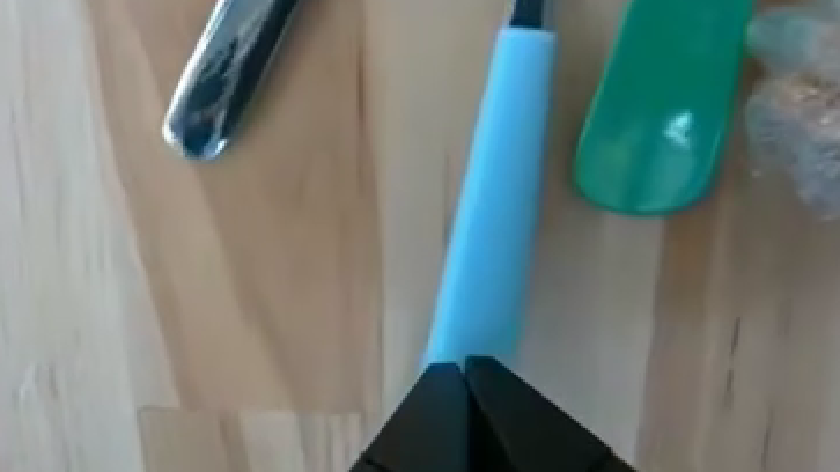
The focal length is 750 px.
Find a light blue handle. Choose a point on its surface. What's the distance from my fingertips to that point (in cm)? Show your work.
Where the fingertips would meet: pixel (457, 390), depth ≈ 11.0 cm
Light blue handle: pixel (487, 264), depth ≈ 11.0 cm
Ahead = object depth - fingertip depth = 11.0 - 11.0 = 0.0 cm
Right of the fingertips ≈ 0.4 cm
Down from the fingertips ≈ -1.8 cm
Distance = √(ahead² + right² + down²) = √(0.0² + 0.4² + (-1.8)²) = 1.8 cm
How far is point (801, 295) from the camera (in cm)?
12.0
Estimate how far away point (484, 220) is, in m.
0.11
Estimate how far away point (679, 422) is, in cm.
12.8
